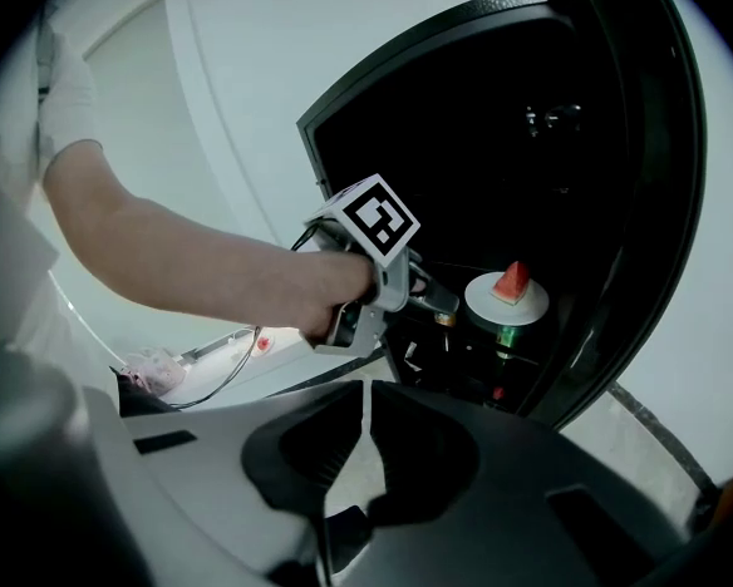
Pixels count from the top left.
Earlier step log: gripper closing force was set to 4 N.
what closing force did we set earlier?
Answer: The gripper closing force was set to 4 N.
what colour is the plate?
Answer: White
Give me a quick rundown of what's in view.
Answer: A person's arm reaches in from the left, holding a gripper device with a black and white square marker on it. To the right, a plate with a piece of watermelon sits in front of a dark, glossy surface. The jaws of the camera's own gripper are at the bottom.
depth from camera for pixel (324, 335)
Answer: About 6.8 inches from the camera.
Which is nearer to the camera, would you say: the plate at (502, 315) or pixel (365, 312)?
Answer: Pixel (365, 312) is closer to the camera.
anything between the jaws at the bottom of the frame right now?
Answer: No, nothing is held
